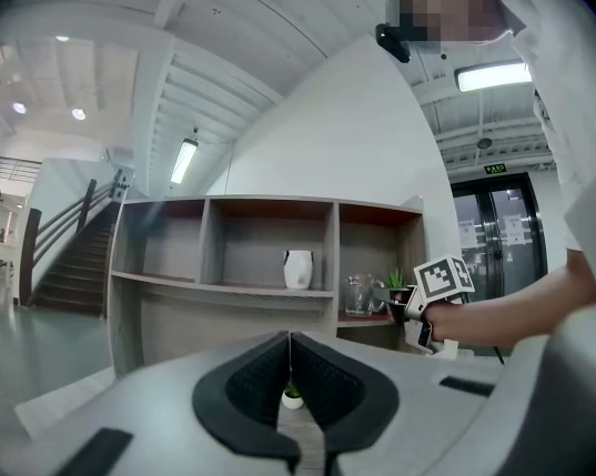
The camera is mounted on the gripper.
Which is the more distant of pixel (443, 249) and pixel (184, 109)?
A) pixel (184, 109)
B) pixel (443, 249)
A) pixel (184, 109)
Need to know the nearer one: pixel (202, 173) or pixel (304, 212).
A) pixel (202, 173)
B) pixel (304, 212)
B) pixel (304, 212)
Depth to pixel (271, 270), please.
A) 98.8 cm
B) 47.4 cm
B) 47.4 cm
